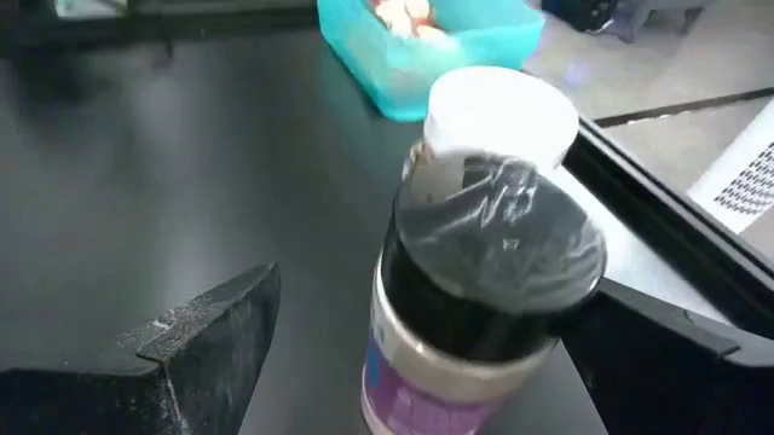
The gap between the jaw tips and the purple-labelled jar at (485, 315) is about 0.040 m.
